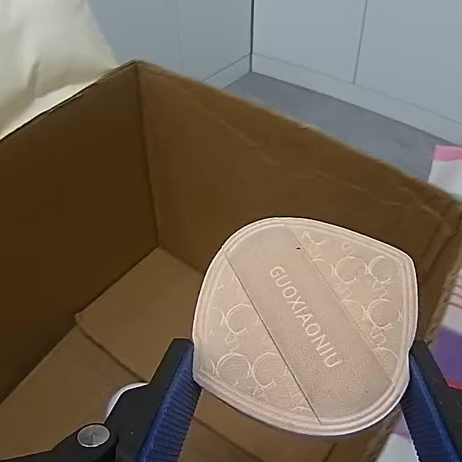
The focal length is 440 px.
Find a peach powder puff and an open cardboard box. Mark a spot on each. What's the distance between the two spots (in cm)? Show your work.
Peach powder puff: pixel (304, 320), depth ≈ 11.5 cm
Open cardboard box: pixel (25, 212), depth ≈ 27.8 cm
Offset in the image plane ≈ 20.2 cm
Depth offset = 27.8 - 11.5 = 16.3 cm
Straight-line distance = √(offset in the image plane² + depth offset²) = √(20.2² + 16.3²) = 26.0 cm
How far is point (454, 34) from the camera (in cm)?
114.6
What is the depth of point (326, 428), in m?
0.10
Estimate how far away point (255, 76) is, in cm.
159.8
